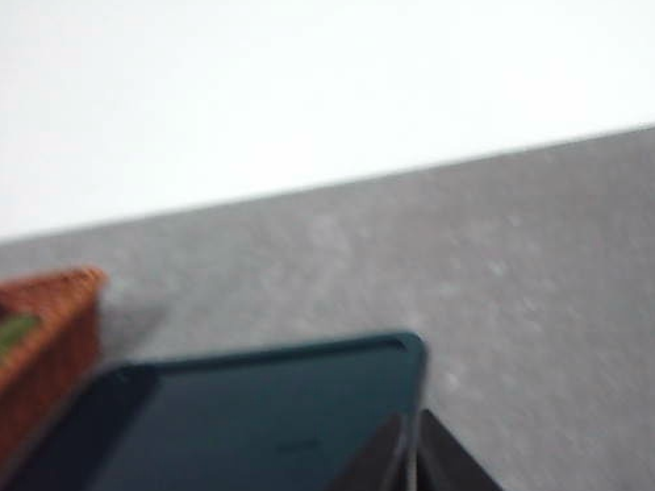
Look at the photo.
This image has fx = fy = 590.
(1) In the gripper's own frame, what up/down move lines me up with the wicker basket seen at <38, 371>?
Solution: Down: 0.137 m
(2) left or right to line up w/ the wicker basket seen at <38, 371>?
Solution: Left
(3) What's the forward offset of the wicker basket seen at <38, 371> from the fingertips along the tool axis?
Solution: Roughly 0.270 m
